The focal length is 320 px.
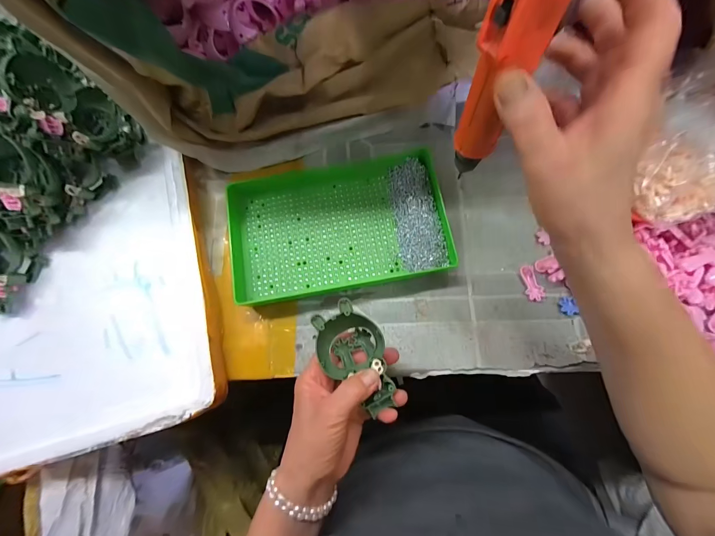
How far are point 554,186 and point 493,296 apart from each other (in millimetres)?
199

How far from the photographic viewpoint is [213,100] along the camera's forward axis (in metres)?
0.40

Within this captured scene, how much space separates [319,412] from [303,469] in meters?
0.04

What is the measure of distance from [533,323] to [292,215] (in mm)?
302

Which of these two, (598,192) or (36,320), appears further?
(36,320)

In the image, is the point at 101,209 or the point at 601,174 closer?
the point at 601,174

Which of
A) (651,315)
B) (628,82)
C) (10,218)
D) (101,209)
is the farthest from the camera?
(101,209)

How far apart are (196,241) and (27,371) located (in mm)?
235

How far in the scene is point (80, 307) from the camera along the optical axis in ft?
1.21

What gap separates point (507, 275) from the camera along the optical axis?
361mm

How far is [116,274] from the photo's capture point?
1.226 ft

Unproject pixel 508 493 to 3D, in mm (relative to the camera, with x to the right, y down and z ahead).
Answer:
(128, 192, 268)

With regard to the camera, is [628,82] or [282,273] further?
[282,273]

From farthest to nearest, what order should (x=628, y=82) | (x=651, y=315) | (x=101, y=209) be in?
(x=101, y=209) → (x=651, y=315) → (x=628, y=82)

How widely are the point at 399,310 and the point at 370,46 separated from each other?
0.966 ft

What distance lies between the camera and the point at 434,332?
349 millimetres

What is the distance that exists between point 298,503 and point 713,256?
458 millimetres

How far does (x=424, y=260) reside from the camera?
0.35 meters

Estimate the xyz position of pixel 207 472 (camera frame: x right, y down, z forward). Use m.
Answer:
(-0.222, 0.304, 0.469)

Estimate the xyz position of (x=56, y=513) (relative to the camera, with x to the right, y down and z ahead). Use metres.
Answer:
(-0.319, 0.260, 0.334)

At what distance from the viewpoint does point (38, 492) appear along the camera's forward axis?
1.091 ft

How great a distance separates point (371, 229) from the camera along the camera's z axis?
37.6 centimetres

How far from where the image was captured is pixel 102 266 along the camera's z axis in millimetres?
375
